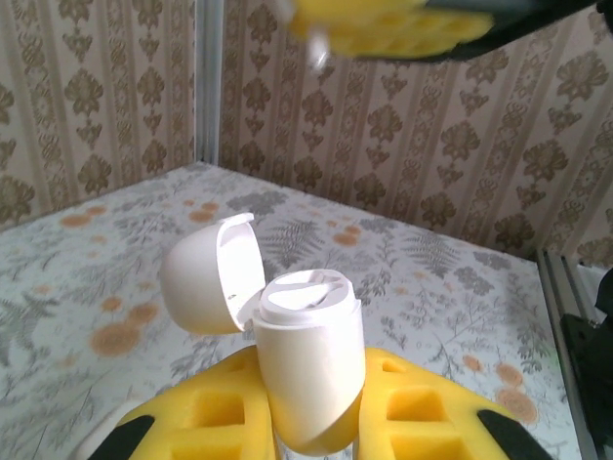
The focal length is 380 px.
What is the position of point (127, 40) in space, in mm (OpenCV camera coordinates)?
(-304, -321, 640)

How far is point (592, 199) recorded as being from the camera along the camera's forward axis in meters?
0.628

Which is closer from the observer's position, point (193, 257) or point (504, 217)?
point (193, 257)

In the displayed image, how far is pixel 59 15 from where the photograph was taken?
0.532 m

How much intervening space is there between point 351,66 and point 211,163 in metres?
0.397

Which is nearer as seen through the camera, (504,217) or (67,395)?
(67,395)

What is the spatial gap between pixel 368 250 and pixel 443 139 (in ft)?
0.864

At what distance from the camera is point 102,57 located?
609 mm

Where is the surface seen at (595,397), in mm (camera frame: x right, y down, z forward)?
(295, 170, 382)

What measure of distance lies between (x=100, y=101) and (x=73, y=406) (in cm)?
50.5

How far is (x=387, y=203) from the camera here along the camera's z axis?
2.559 ft

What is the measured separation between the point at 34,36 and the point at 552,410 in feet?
2.513

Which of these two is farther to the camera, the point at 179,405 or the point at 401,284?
the point at 401,284

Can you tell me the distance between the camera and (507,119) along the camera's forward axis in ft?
2.090

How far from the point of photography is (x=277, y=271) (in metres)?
0.519

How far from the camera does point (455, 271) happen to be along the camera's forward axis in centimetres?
58.2

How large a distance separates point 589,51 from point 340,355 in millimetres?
711

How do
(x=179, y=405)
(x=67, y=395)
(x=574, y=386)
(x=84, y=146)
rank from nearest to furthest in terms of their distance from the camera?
(x=179, y=405) < (x=67, y=395) < (x=574, y=386) < (x=84, y=146)

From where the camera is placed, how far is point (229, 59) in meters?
0.806

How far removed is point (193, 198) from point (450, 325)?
18.51 inches

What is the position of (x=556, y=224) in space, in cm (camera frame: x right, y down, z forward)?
(44.3, -1.0, 66.4)

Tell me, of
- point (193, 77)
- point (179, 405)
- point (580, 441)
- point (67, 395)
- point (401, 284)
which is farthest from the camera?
point (193, 77)

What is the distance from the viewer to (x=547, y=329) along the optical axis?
0.483 meters
